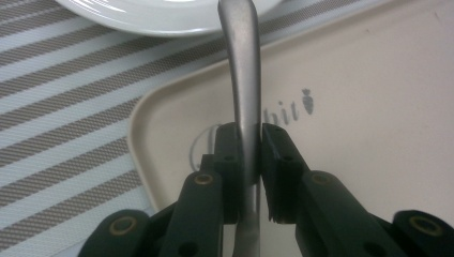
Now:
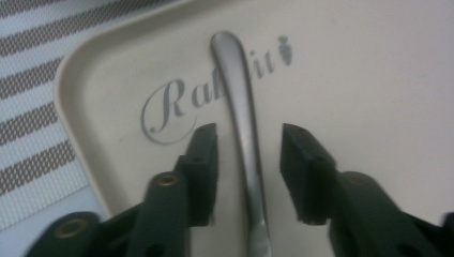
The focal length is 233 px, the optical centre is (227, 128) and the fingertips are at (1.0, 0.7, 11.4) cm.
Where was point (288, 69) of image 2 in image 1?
[310, 117]
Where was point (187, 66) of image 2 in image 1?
[225, 113]
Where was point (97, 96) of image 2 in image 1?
[159, 135]
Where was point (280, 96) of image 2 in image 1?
[302, 141]
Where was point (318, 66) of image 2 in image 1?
[335, 116]
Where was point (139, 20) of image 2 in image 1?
[188, 78]
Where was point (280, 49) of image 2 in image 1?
[303, 100]
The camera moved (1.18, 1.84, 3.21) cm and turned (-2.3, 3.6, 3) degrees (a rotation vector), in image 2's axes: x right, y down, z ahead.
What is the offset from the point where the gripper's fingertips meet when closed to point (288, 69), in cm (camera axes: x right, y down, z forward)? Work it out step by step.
Match in image 1: (310, 117)
Lens distortion: small
With the camera's turn undone = (310, 117) rotated by (2.3, -3.6, -3) degrees = (293, 104)
Disparity in y = 104 − 69 = 35 px
Pixels from centre = 104 − 128 = -24 px
Depth = (focal length × move down − pixels from centre × move ahead) / disparity = (233 × 1.84 − (-24) × 3.21) / 35 = (428.72 − (-77.04)) / 35 = 505.76 / 35 = 14.5 cm
Right of the camera = (x − centre x) × depth / focal length = (288 − 227) × 14.5 / 233 = 3.8 cm
Down from the camera = (y − centre y) × depth / focal length = (69 − 128) × 14.5 / 233 = -3.7 cm
Offset = (right, down, depth) − fingertips = (3.8, -3.7, 14.5) − (1.0, 0.7, 11.4) = (2.8, -4.4, 3.1) cm
If I closed now, would that point be between the fingertips? no
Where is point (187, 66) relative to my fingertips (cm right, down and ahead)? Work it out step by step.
Match in image 1: (225, 113)
Lens distortion: small
With the camera's turn undone = (225, 113) rotated by (2.3, -3.6, -3) degrees = (209, 104)
Disparity in y = 104 − 66 = 38 px
Pixels from centre = 104 − 128 = -24 px
Depth = (focal length × move down − pixels from centre × move ahead) / disparity = (233 × 1.84 − (-24) × 3.21) / 38 = (428.72 − (-77.04)) / 38 = 505.76 / 38 = 13.3 cm
Right of the camera = (x − centre x) × depth / focal length = (187 − 227) × 13.3 / 233 = -2.3 cm
Down from the camera = (y − centre y) × depth / focal length = (66 − 128) × 13.3 / 233 = -3.5 cm
Offset = (right, down, depth) − fingertips = (-2.3, -3.5, 13.3) − (1.0, 0.7, 11.4) = (-3.3, -4.2, 1.9) cm
If I closed now, would that point be between the fingertips? no
